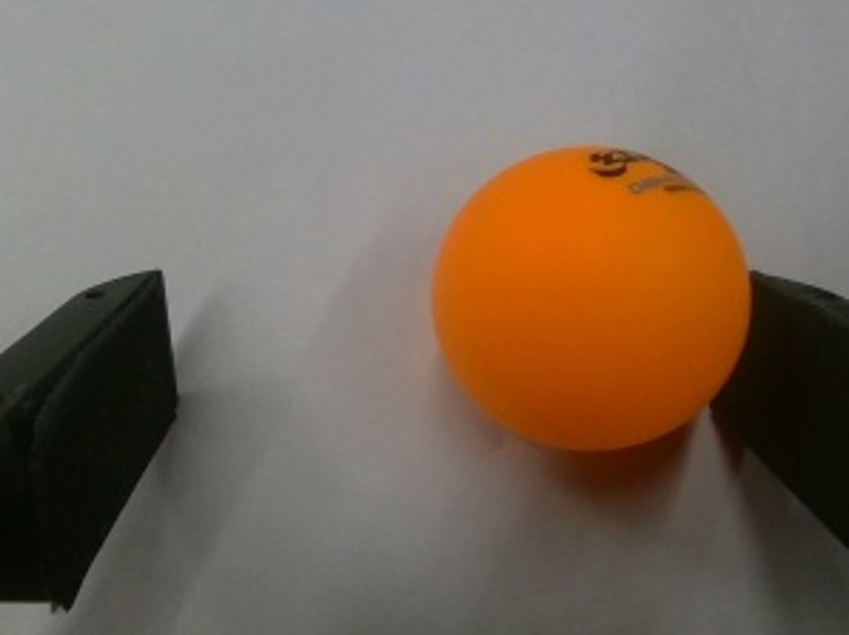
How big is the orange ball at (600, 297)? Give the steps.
True span ≈ 3.7 cm
Edge pixels: (434, 297), (747, 297)
Span in pixels = 747 − 434 = 313 px
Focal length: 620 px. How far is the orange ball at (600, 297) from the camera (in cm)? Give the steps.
Depth = focal length × true span / span in pixels = 620 × 3.7 / 313 = 7.3 cm
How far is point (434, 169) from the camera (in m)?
0.117
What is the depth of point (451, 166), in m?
0.117
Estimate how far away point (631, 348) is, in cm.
6.8
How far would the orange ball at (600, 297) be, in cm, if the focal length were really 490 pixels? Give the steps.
Depth = focal length × true span / span in pixels = 490 × 3.7 / 313 = 5.8 cm
